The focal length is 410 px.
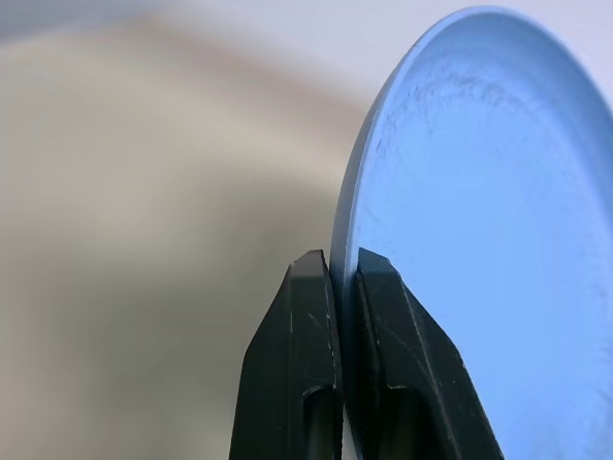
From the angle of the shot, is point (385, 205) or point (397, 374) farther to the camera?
point (385, 205)

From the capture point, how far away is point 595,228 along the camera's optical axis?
20.0 cm

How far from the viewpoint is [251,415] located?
2.33 inches

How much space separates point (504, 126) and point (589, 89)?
55mm

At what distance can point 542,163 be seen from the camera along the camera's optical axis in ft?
0.597

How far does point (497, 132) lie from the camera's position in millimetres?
162

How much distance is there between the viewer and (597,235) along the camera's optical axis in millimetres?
200

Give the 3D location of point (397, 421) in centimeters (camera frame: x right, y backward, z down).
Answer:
(1.4, -6.3, 3.0)

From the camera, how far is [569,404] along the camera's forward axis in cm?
16.6

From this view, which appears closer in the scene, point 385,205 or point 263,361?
point 263,361

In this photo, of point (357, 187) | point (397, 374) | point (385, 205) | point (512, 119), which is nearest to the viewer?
point (397, 374)

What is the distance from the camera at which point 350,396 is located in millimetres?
76

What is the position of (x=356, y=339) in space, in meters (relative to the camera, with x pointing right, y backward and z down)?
(0.009, -0.076, 0.021)

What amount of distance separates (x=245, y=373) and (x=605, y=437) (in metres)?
0.183

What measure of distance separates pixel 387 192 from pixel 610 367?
0.488 feet

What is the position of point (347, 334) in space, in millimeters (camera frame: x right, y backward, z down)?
(8, -78, 20)

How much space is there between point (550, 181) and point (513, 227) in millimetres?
42

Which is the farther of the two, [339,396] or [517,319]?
[517,319]

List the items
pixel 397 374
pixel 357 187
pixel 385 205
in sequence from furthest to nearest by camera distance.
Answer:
pixel 385 205
pixel 357 187
pixel 397 374

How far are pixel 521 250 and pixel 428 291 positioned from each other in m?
0.064

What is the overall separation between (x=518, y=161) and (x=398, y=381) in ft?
0.467

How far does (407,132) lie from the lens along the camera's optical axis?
129 mm

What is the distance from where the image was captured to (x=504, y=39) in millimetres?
152
